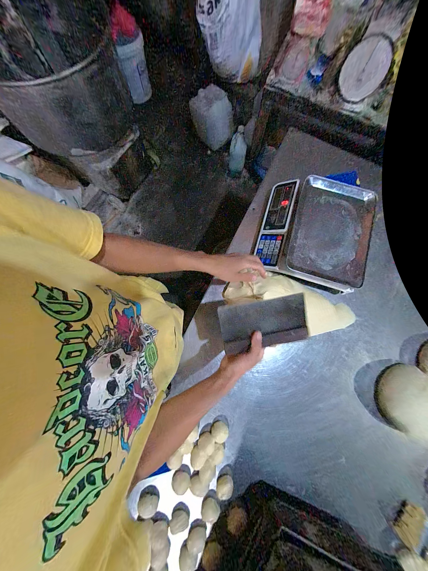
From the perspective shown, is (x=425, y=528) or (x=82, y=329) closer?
(x=82, y=329)

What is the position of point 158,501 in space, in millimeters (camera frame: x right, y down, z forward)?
(-154, 604, 512)

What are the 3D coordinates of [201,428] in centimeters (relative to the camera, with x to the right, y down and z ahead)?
(-3.8, 43.7, 56.0)

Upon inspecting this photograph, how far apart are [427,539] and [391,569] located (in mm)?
170

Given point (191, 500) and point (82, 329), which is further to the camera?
point (191, 500)

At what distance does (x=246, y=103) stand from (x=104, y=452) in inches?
49.58

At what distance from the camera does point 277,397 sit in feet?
1.907

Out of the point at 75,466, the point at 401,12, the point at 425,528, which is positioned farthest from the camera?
the point at 401,12

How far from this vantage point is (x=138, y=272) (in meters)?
0.407

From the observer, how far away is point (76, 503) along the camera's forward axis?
0.491 feet

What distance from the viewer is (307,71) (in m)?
0.799

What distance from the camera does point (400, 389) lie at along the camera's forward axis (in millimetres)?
550

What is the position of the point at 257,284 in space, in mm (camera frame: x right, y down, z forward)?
(135, -3, 571)

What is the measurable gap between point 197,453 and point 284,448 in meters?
0.261

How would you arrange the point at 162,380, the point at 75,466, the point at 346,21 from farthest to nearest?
the point at 346,21 → the point at 162,380 → the point at 75,466

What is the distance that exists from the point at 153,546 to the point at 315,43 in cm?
180.2

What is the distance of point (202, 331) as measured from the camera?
0.610 metres

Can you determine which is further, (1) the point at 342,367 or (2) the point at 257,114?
(2) the point at 257,114

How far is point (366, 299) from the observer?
63.3 cm

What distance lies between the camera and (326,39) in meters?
0.741

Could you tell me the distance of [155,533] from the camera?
1.615 feet

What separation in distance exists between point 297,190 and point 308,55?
0.704 metres

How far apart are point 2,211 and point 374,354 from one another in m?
0.895
